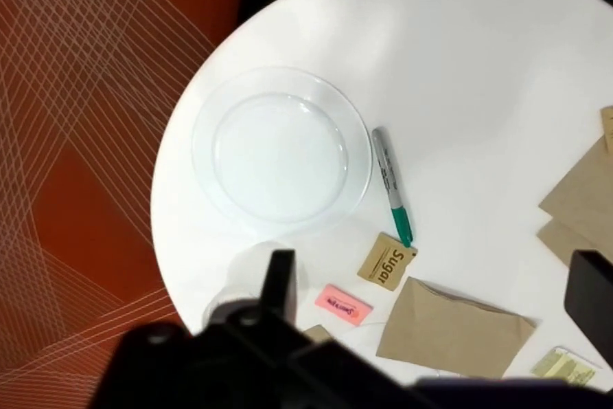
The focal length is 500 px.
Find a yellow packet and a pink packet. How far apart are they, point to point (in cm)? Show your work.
Yellow packet: at (564, 367), depth ≈ 61.4 cm
Pink packet: at (343, 305), depth ≈ 60.1 cm
Offset in the image plane ≈ 28.0 cm
Depth offset = 61.4 - 60.1 = 1.3 cm
Total distance = √(offset in the image plane² + depth offset²) = √(28.0² + 1.3²) = 28.0 cm
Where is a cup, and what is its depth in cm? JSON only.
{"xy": [243, 273], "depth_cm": 57.6}
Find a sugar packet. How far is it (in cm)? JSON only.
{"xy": [386, 262], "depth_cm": 56.9}
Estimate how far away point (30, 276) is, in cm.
95.2
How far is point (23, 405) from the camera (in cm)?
113.0
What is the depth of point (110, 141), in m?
0.80
